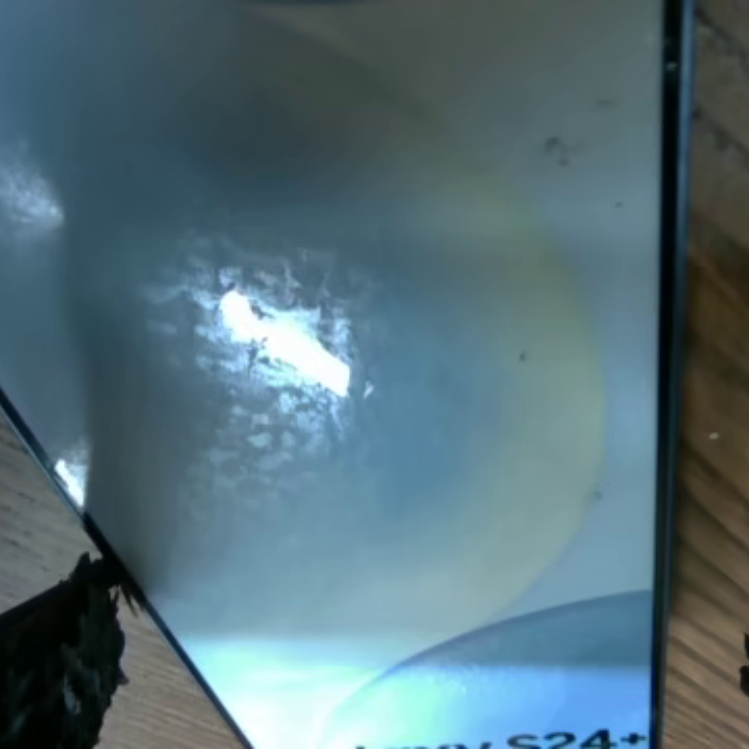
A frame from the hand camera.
Query: Work out how far the phone at (279, 231) is from the camera's viewpoint.
Result: around 2.9 inches
Query: Across and up/down, how far is the phone at (279, 231) from where the TCP is pointing?
Result: left: 0.7 inches; up: 2.1 inches
